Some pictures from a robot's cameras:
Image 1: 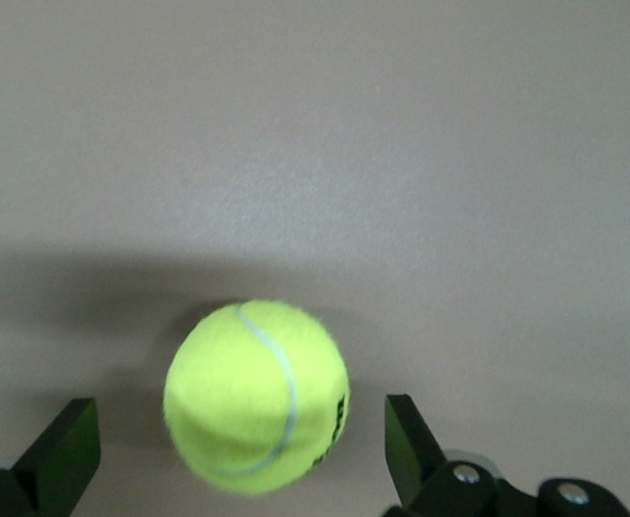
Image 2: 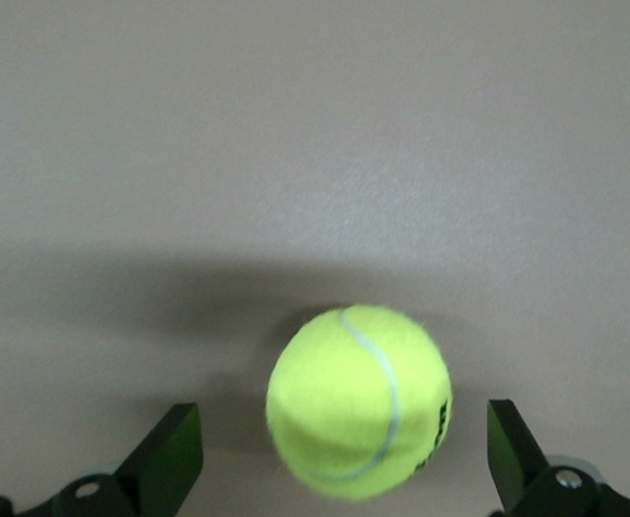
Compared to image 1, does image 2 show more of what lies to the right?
No.
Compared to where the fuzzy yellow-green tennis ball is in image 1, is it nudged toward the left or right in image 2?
Right.
